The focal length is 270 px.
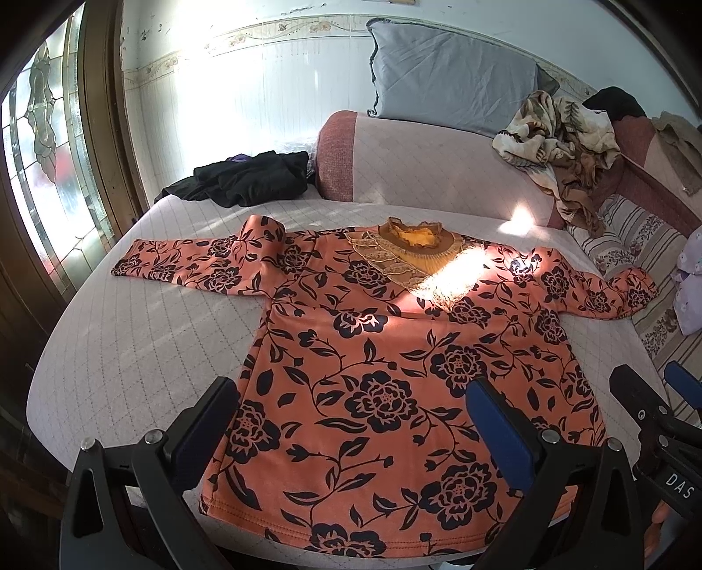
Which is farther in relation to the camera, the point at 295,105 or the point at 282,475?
the point at 295,105

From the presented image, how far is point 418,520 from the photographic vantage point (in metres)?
0.18

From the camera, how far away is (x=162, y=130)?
2.492 feet

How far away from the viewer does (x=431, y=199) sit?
0.66 m

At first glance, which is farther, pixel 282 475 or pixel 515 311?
pixel 515 311

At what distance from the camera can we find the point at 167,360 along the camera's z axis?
11.49 inches

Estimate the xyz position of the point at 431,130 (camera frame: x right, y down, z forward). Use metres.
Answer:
(0.227, -0.477, 0.620)

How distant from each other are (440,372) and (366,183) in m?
0.53

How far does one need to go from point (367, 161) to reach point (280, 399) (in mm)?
591

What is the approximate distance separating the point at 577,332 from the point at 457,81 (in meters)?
0.74

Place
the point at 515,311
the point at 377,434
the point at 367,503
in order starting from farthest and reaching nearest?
the point at 515,311 > the point at 377,434 > the point at 367,503

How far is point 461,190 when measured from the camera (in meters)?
0.64

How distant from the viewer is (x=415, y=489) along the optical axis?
206mm

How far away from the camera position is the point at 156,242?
19.05 inches

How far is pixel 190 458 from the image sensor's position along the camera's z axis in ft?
0.21

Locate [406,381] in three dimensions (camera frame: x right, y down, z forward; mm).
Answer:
(63, 90, 289)

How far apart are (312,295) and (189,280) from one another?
0.22 meters

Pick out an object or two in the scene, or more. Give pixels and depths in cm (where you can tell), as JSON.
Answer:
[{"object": "bed", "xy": [145, 333], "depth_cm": 31.9}, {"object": "window", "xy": [48, 145]}]
